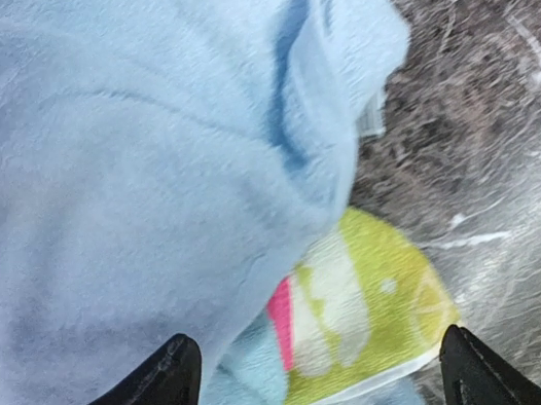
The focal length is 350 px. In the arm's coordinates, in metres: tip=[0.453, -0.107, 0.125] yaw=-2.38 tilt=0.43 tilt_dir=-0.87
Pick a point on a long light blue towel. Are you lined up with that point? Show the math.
Long light blue towel: pixel (185, 81)
Spot straight below the gripper: (317, 284)
Error right in the image ≈ -0.037 m
Error up in the image ≈ 0.080 m
Image right, in the arm's axes = (cos(yaw), sin(yaw)) = (cos(-2.38), sin(-2.38)) = (-0.724, -0.690)
Image up, in the arm's axes = (-sin(yaw), cos(yaw)) = (0.690, -0.724)
Move = error right × image right + error up × image up = -0.037 × (-0.724, -0.690) + 0.080 × (0.690, -0.724) = (0.082, -0.032) m
New position = tip + move = (0.453, -0.107) + (0.082, -0.032) = (0.535, -0.139) m
Distance to move = √(0.082² + (-0.032)²) = 0.088 m
Lined up (within 0.02 m)? 0.088 ≥ 0.02, so no
